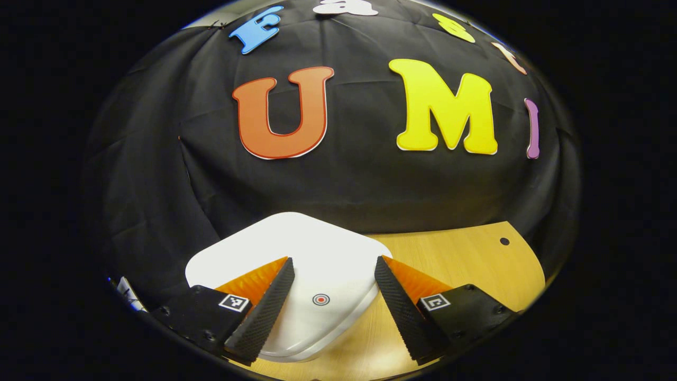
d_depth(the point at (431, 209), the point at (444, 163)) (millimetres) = 84
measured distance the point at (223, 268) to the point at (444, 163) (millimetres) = 508
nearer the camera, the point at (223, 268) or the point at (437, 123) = point at (223, 268)
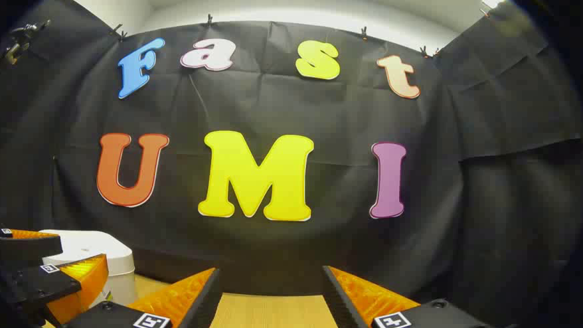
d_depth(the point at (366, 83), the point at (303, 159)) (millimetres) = 120
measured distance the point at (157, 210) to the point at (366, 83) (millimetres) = 1018
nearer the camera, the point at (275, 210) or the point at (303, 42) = point at (275, 210)
